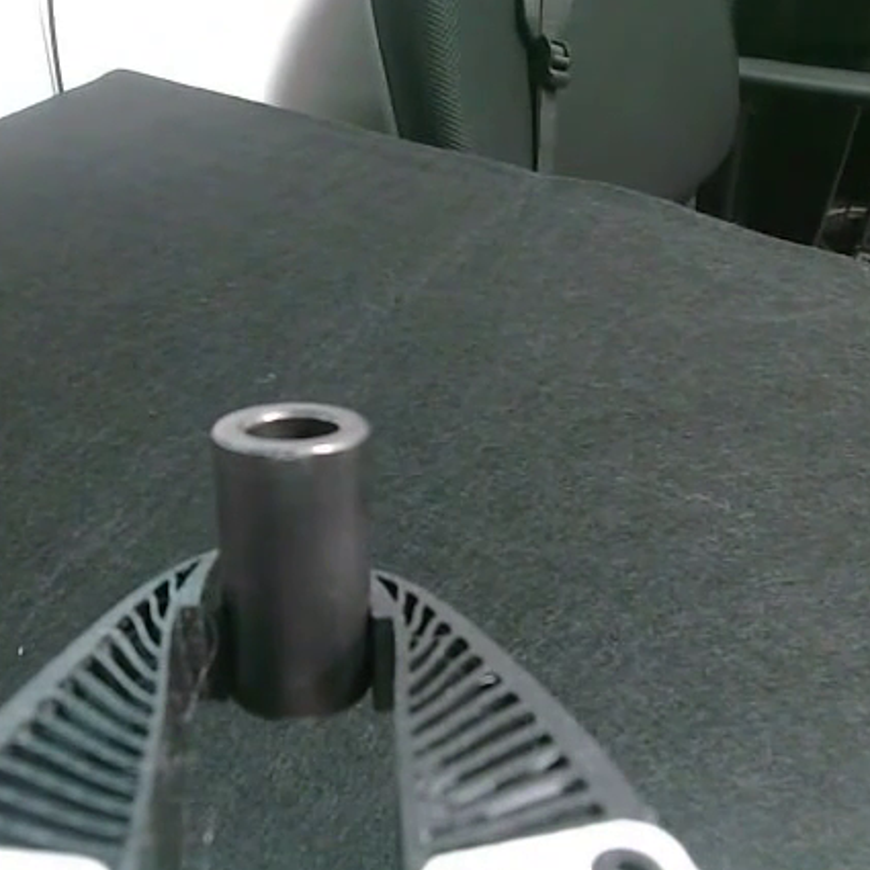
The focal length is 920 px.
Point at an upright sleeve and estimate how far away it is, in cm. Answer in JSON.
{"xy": [287, 525], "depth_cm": 11.4}
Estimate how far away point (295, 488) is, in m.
0.112
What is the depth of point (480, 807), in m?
0.087
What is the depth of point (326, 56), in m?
0.724
